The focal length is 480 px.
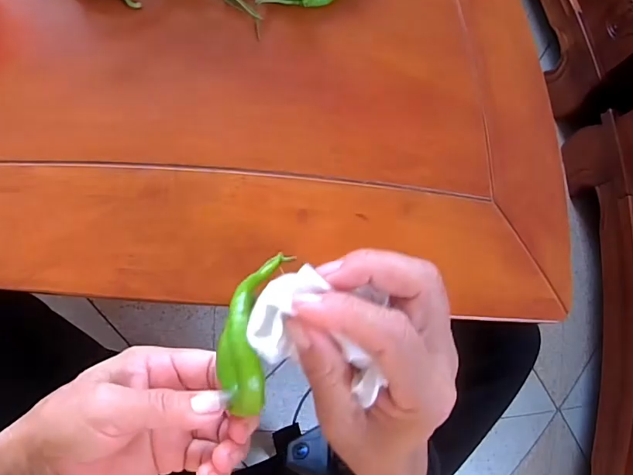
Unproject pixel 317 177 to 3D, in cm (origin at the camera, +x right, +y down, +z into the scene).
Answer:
(0.2, -3.9, 31.6)

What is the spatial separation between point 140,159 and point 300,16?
0.169 m

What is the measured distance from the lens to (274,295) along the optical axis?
0.193 metres

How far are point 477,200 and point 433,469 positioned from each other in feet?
0.617

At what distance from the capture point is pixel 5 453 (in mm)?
189

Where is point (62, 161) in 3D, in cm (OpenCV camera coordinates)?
(-16.1, -5.3, 27.5)

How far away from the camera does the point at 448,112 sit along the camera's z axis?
35.7cm

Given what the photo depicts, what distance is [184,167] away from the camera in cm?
29.5

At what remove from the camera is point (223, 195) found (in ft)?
0.970

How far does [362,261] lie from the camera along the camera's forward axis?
0.626 feet

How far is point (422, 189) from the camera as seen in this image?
0.334 metres

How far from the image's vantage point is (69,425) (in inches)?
7.20

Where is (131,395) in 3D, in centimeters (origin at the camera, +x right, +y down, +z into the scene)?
(-8.1, 7.2, 19.5)

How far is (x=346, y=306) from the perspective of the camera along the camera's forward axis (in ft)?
0.597
